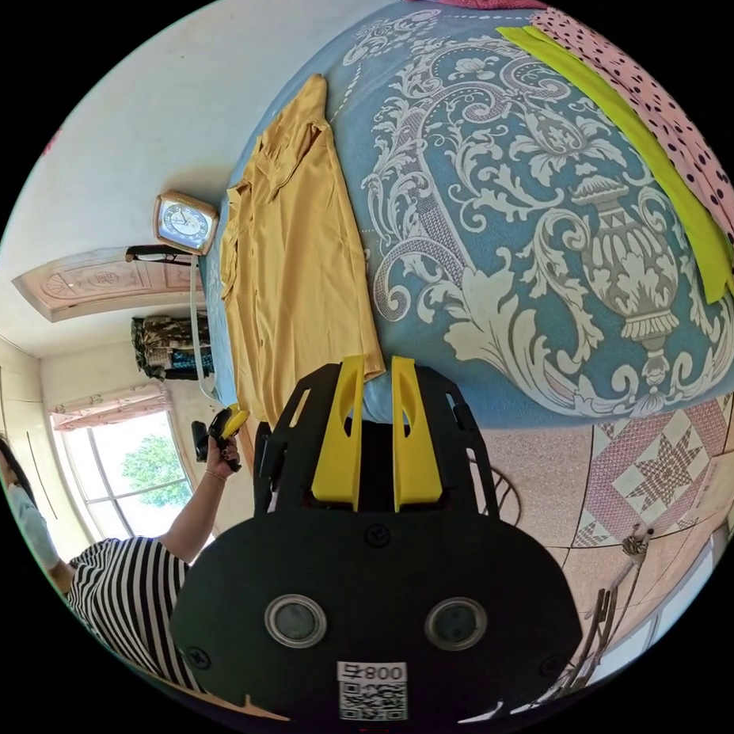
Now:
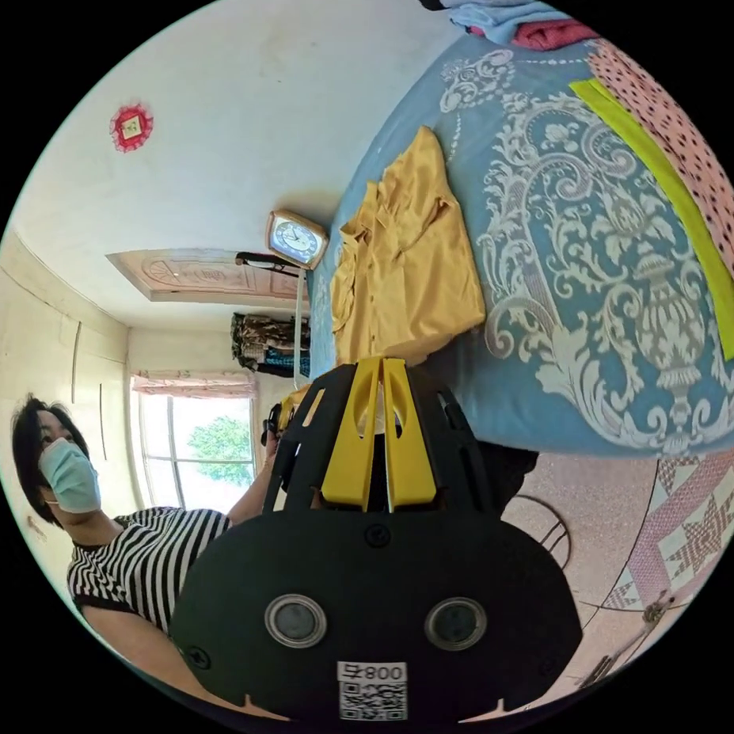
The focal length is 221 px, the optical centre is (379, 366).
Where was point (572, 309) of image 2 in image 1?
[487, 245]
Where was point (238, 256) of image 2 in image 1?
[128, 251]
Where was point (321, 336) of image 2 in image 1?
[217, 327]
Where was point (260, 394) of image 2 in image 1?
[175, 404]
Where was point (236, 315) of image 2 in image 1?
[135, 320]
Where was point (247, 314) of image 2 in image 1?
[146, 317]
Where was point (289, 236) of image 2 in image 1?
[178, 220]
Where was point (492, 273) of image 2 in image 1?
[378, 218]
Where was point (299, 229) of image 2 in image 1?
[188, 211]
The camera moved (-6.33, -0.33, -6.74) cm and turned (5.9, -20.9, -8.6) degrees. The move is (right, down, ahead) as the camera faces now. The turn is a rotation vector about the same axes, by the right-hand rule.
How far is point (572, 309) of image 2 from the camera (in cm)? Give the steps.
In image 1: (487, 245)
Lens distortion: too large to triangulate
Depth ≈ 18.5 cm
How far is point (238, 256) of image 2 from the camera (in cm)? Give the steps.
In image 1: (128, 251)
Lens distortion: too large to triangulate
Depth ≈ 153.2 cm
